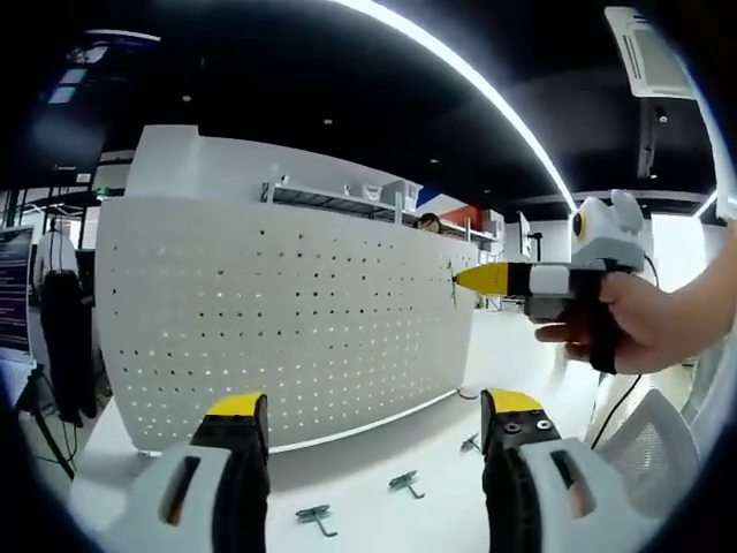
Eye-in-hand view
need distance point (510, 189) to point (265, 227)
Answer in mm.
4708 mm.

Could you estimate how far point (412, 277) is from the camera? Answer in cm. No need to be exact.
43 cm.

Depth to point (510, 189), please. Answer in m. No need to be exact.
3.76 m.

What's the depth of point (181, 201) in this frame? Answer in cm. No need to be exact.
21 cm.

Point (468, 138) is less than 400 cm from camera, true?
Yes.

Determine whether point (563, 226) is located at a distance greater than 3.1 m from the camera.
Yes.

